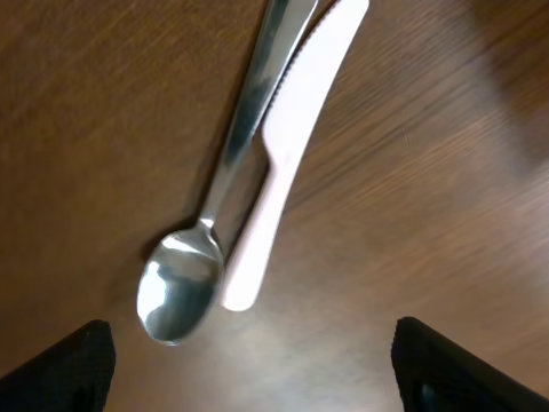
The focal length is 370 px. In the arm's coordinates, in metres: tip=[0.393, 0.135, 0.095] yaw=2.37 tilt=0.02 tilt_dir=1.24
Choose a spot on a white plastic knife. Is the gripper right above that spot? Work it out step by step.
White plastic knife: at (294, 110)
Where the gripper would land: (253, 177)
Offset right in the picture: about 0.019 m
Offset up in the picture: about 0.035 m
Picture right, in the arm's axes = (cos(yaw), sin(yaw)) = (cos(2.37), sin(2.37)) = (-0.717, 0.697)
Picture up, in the arm's axes = (-sin(yaw), cos(yaw)) = (-0.697, -0.717)
Move = offset right * picture right + offset up * picture up = 0.019 * (-0.717, 0.697) + 0.035 * (-0.697, -0.717) = (-0.038, -0.012) m
Goal = tip + move = (0.393, 0.135) + (-0.038, -0.012) = (0.355, 0.123) m
Length of the move = sqrt((-0.038)^2 + (-0.012)^2) = 0.040 m
Lined up (within 0.02 m)? 0.040 >= 0.02, so no
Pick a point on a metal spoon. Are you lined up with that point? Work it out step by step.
Metal spoon: at (184, 267)
Where the gripper would land: (253, 177)
Offset right in the picture: about -0.037 m
Offset up in the picture: about -0.048 m
Picture right, in the arm's axes = (cos(yaw), sin(yaw)) = (cos(2.37), sin(2.37)) = (-0.717, 0.697)
Picture up, in the arm's axes = (-sin(yaw), cos(yaw)) = (-0.697, -0.717)
Move = offset right * picture right + offset up * picture up = -0.037 * (-0.717, 0.697) + (-0.048) * (-0.697, -0.717) = (0.060, 0.009) m
Goal = tip + move = (0.393, 0.135) + (0.060, 0.009) = (0.453, 0.144) m
Length of the move = sqrt(0.060^2 + 0.009^2) = 0.061 m
Lined up (within 0.02 m)? 0.061 >= 0.02, so no
